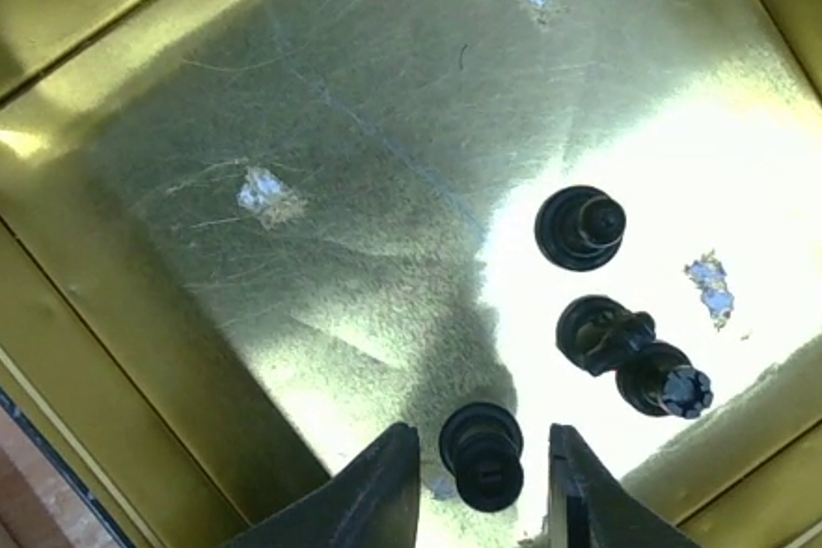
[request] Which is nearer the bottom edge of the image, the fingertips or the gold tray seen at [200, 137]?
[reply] The fingertips are closer to the bottom edge than the gold tray seen at [200, 137].
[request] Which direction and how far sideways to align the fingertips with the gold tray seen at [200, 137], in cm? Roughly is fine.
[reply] My estimate is 6 centimeters left.
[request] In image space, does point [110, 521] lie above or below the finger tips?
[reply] Point [110, 521] appears below the finger tips in the picture.
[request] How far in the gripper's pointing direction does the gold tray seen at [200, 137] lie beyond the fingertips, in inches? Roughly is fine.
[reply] It's 3 inches.
